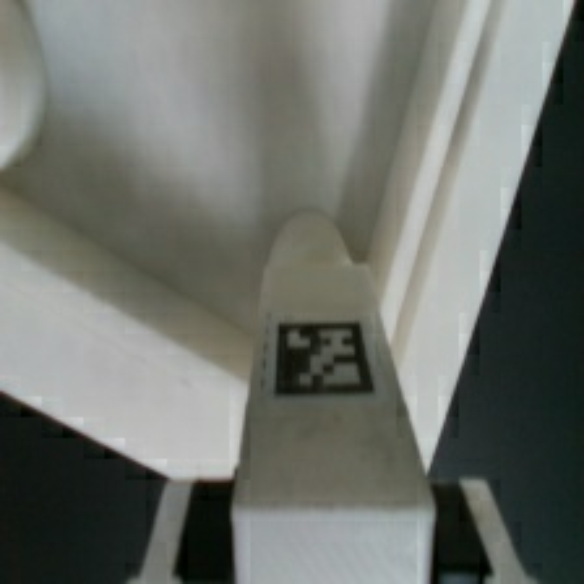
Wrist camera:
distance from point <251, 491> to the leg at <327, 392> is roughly 2 cm
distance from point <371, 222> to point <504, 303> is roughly 6 cm
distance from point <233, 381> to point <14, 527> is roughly 11 cm
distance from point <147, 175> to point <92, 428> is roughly 5 cm
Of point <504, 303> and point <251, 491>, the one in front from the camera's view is point <251, 491>.
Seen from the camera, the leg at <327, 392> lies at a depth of 8 cm.
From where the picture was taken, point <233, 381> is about 14 cm away.
